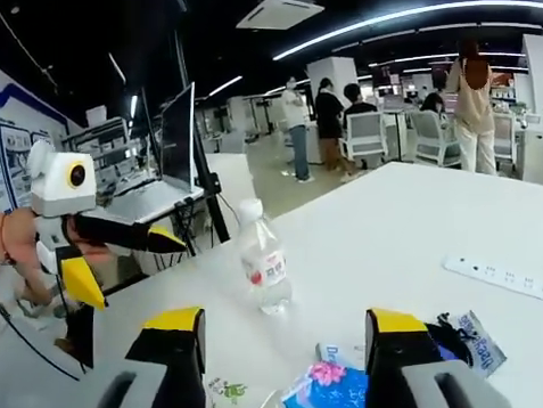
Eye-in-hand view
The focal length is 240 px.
Query: Is distance camera to the spot at column 312, row 78 smaller than 6 m? Return a boolean.
Result: True
Query: Could you estimate how far the spot at column 322, row 143 is from the camera?
Result: Depth: 3.57 m.
Query: What distance is there between the spot at column 322, row 143 and the spot at column 312, row 78?
Result: About 2.44 m, straight-line.
Query: Find the distance between the spot at column 197, row 334 and the camera.
Result: Looks like 0.08 m.
Query: What's the camera's distance to the spot at column 322, row 378?
Result: 0.18 m, roughly.
